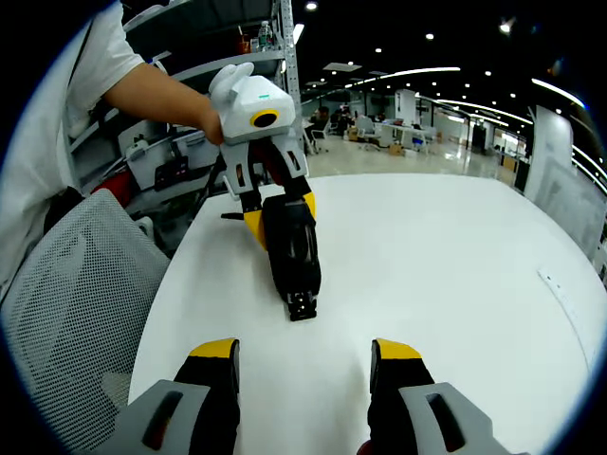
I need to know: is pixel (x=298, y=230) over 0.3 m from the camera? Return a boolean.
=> False
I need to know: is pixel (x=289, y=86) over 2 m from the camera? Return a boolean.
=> False
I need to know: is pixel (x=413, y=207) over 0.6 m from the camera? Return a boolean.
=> False
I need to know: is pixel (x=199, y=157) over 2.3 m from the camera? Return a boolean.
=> False
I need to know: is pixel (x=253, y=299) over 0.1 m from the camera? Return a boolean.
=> True
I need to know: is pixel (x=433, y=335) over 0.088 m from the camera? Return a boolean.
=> True
